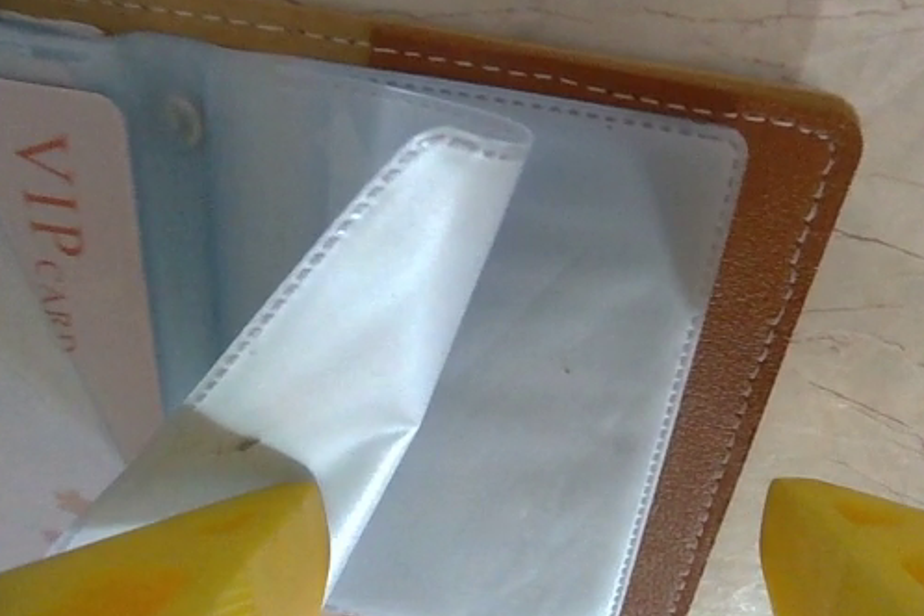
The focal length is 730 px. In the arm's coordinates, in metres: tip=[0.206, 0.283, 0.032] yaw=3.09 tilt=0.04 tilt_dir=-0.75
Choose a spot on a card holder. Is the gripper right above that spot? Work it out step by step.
Card holder: pixel (583, 436)
Going straight down, the gripper lands at: (544, 439)
Error right in the picture ≈ 0.006 m
Error up in the picture ≈ 0.000 m
Picture right, in the arm's axes = (cos(yaw), sin(yaw)) = (cos(3.09), sin(3.09)) = (-0.999, 0.052)
Picture up, in the arm's axes = (-sin(yaw), cos(yaw)) = (-0.052, -0.999)
Move = error right × picture right + error up × picture up = 0.006 × (-0.999, 0.052) + 0.000 × (-0.052, -0.999) = (-0.006, 0.000) m
Target = tip + move = (0.206, 0.283) + (-0.006, 0.000) = (0.200, 0.283) m
Length of the move = √((-0.006)² + 0.000²) = 0.006 m
Lined up (within 0.02 m)? 0.006 < 0.02, so yes
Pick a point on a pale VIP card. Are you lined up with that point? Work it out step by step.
Pale VIP card: pixel (43, 149)
Going straight down, the gripper lands at: (544, 439)
Error right in the picture ≈ -0.057 m
Error up in the picture ≈ 0.046 m
Picture right, in the arm's axes = (cos(yaw), sin(yaw)) = (cos(3.09), sin(3.09)) = (-0.999, 0.052)
Picture up, in the arm's axes = (-sin(yaw), cos(yaw)) = (-0.052, -0.999)
Move = error right × picture right + error up × picture up = -0.057 × (-0.999, 0.052) + 0.046 × (-0.052, -0.999) = (0.055, -0.049) m
Target = tip + move = (0.206, 0.283) + (0.055, -0.049) = (0.261, 0.234) m
Length of the move = √(0.055² + (-0.049)²) = 0.074 m
Lined up (within 0.02 m)? 0.074 ≥ 0.02, so no
